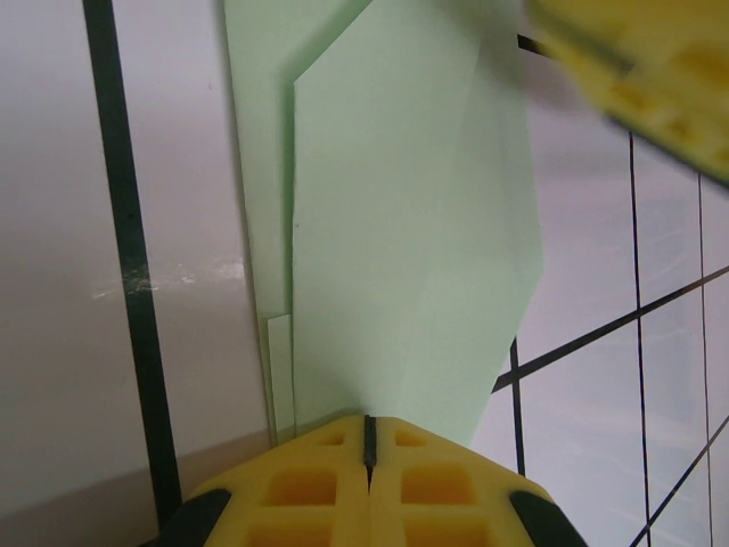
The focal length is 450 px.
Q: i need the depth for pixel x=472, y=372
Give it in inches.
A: It's about 4.8 in away.
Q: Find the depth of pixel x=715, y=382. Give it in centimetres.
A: 28.0 cm or so.
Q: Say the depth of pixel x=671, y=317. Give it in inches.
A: It's about 8.9 in away.
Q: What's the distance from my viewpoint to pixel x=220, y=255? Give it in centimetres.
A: Pixel x=220, y=255 sits about 7.8 cm away.
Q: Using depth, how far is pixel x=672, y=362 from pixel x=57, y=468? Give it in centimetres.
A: Roughly 26.1 cm in a straight line.
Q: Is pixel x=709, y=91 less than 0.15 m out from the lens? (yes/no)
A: Yes
